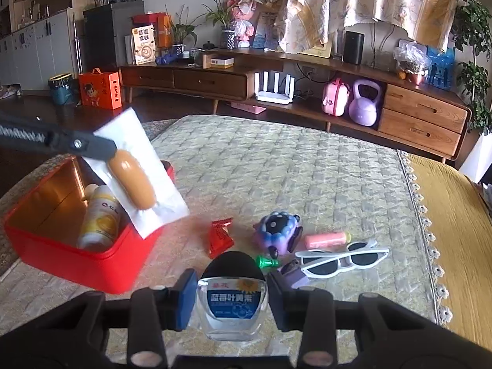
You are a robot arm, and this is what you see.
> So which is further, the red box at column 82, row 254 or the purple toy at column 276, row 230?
purple toy
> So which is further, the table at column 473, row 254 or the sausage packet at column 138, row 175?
table
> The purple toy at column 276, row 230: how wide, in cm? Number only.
5.2
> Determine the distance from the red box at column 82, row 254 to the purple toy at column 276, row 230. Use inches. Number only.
8.0
